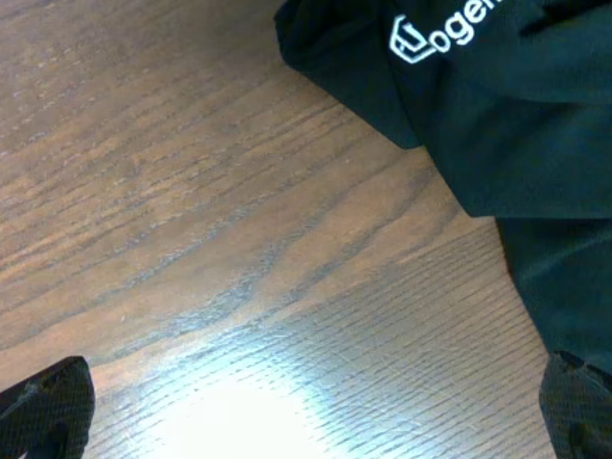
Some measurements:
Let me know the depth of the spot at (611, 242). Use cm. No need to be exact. around 23 centimetres
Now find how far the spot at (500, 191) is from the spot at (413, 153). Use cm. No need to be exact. around 5 centimetres
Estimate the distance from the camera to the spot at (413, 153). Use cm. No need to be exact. around 24 centimetres
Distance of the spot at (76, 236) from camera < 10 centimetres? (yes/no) no
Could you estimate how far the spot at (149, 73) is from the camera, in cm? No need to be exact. around 23 centimetres
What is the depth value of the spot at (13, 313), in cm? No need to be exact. around 23 centimetres
